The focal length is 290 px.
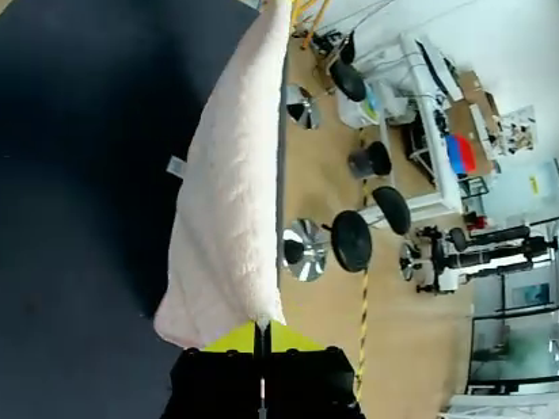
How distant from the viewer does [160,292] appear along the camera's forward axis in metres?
0.379

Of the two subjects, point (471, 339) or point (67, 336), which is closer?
point (67, 336)

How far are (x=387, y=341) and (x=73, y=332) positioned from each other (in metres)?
2.098

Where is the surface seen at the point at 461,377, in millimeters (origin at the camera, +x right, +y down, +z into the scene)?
(2611, 2297, 2887)

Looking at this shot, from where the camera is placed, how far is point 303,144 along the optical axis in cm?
170.2

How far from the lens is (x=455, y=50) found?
184.1 centimetres

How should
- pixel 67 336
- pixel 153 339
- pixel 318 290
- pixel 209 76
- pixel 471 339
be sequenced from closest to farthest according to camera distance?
pixel 67 336 → pixel 153 339 → pixel 209 76 → pixel 318 290 → pixel 471 339

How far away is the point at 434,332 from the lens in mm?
2424

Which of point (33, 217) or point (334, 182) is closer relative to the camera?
point (33, 217)

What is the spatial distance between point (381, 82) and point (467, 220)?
248.7 cm

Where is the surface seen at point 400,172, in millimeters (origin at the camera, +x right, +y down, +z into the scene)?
(1087, -336, 2391)

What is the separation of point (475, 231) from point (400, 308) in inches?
87.36

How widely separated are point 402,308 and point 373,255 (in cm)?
59.0

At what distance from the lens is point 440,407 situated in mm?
2351

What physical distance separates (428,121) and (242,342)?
1828 mm

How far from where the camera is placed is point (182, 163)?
0.449 m

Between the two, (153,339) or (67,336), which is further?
(153,339)

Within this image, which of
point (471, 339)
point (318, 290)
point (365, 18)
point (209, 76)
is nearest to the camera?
point (209, 76)

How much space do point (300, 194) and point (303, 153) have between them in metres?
0.268

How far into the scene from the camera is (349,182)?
1907 millimetres

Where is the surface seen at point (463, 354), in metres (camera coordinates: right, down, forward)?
(2.568, 1.939, 2.960)

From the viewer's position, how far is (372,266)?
1.920 meters

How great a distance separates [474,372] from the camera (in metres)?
2.951
